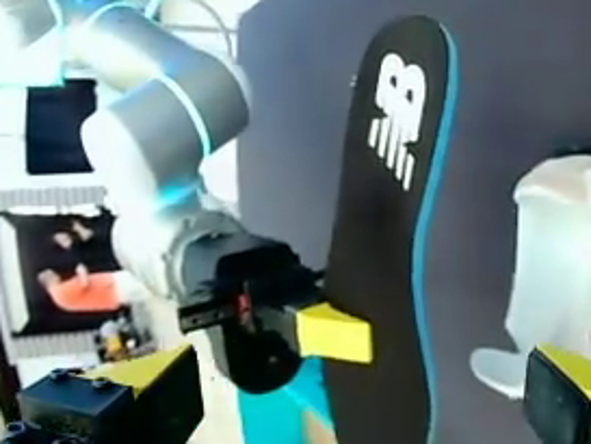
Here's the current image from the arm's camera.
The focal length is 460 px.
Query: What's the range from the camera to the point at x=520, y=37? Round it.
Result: roughly 38 cm
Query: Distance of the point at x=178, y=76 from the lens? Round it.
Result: roughly 41 cm
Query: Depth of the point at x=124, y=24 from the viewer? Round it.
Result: roughly 46 cm
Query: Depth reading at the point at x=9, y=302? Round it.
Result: roughly 575 cm
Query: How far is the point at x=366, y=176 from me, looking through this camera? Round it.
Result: roughly 21 cm
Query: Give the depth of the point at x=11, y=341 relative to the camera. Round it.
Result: roughly 591 cm
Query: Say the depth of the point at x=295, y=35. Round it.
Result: roughly 78 cm
